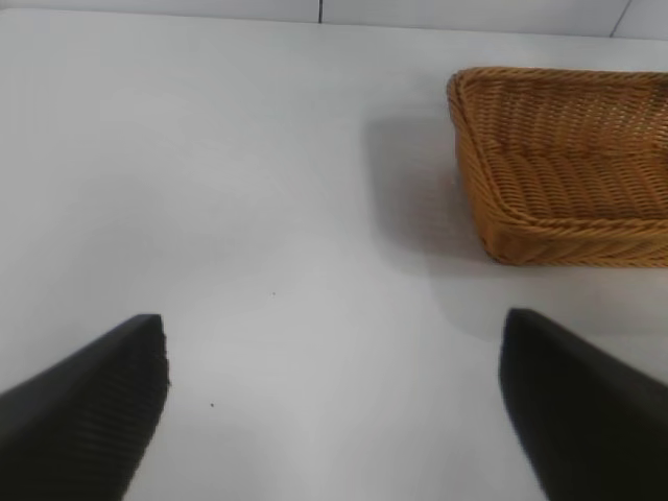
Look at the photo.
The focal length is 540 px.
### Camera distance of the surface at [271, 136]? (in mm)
543 mm.

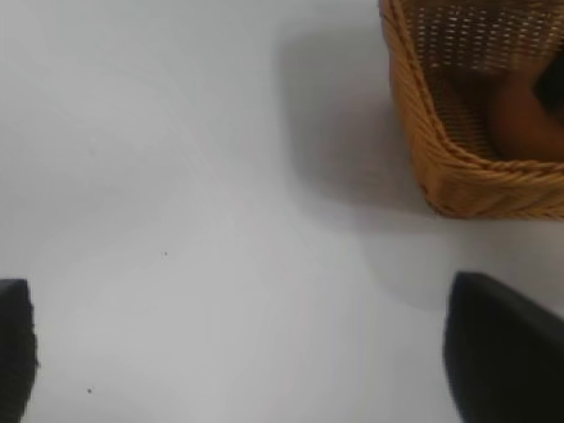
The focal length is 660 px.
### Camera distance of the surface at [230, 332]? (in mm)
401 mm.

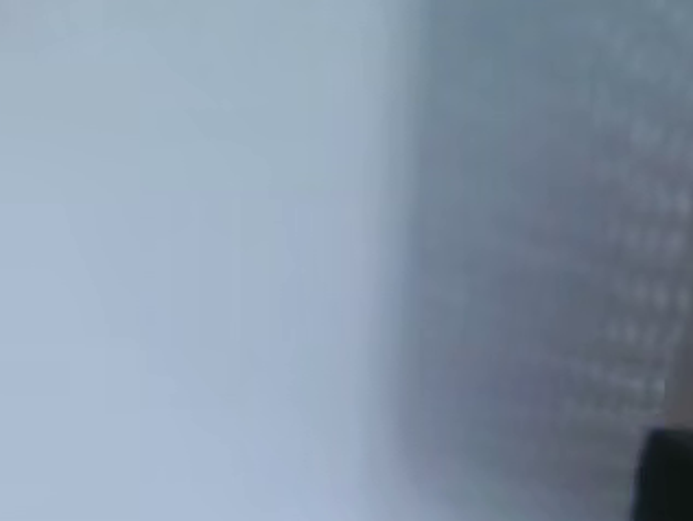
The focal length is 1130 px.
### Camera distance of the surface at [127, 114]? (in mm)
242 mm.

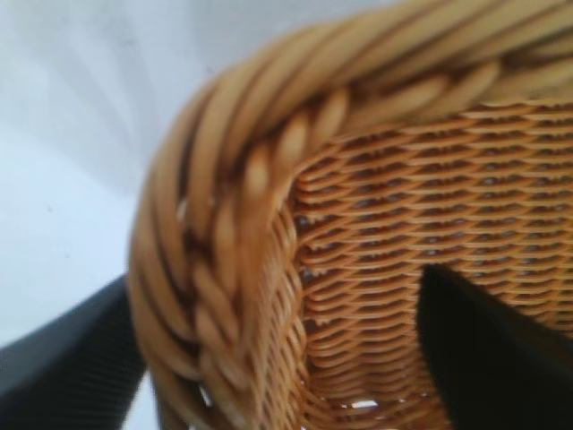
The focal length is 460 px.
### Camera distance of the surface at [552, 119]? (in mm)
153 mm.

